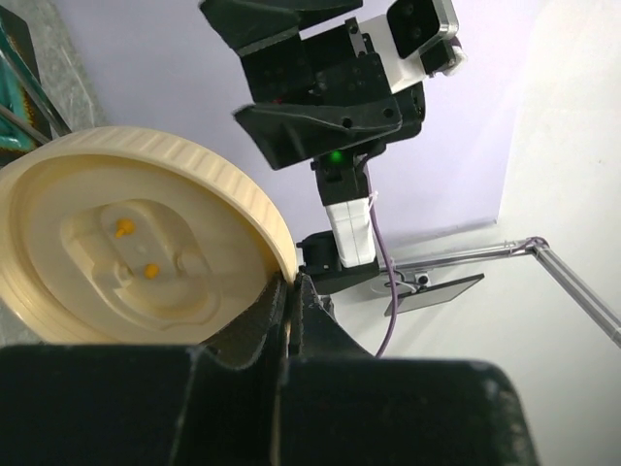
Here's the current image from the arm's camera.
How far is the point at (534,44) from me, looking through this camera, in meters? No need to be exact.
around 0.79 meters
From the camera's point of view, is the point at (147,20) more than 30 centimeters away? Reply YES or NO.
YES
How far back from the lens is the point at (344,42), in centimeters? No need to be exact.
around 30 centimeters
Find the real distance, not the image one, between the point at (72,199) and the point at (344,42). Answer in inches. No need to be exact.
around 10 inches
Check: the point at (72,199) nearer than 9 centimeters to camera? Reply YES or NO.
NO
